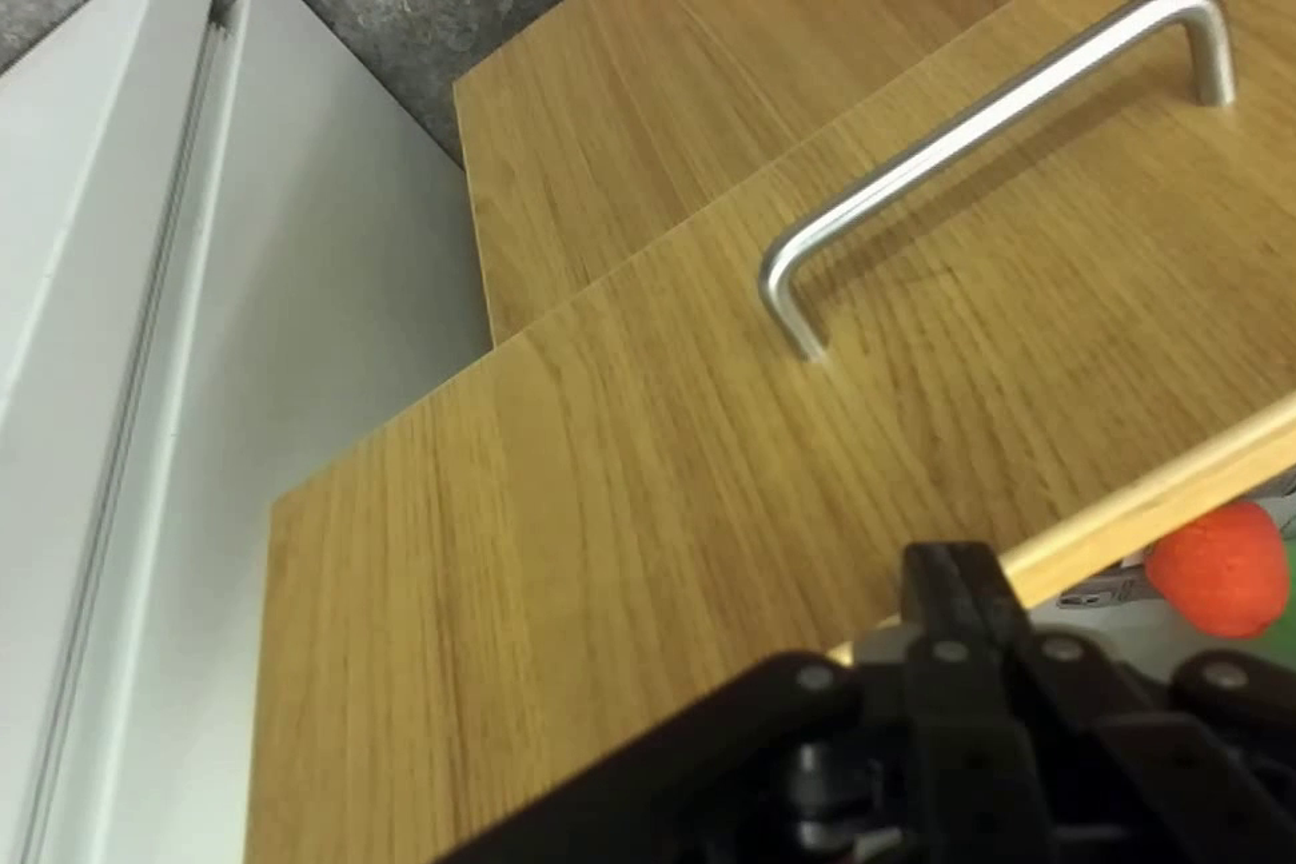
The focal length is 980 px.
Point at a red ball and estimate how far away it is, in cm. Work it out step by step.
Pixel: (1217, 562)
Edge pixels: (1175, 606), (1282, 547)
Size in pixels = √((1282 - 1175)² + (606 - 547)²) = 122 px
Actual size ≈ 4.6 cm
Distance from the camera = focal length × actual size / size in pixels = 980 × 4.6 / 122 = 37.0 cm
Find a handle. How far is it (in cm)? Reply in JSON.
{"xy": [945, 144], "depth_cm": 19.6}
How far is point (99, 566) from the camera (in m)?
0.305
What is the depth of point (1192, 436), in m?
0.169
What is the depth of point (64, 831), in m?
0.245
